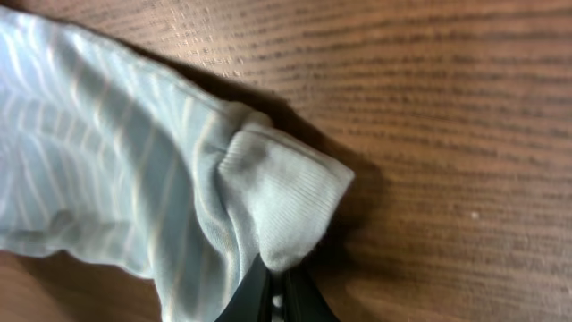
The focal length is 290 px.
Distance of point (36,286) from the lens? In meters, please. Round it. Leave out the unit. 0.19
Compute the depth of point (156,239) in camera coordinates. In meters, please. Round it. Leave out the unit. 0.11
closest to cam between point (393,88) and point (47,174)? point (393,88)
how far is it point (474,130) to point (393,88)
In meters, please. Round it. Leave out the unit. 0.02
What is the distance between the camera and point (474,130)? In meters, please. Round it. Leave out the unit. 0.06
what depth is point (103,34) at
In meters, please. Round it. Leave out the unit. 0.10
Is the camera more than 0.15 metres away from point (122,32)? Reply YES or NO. NO
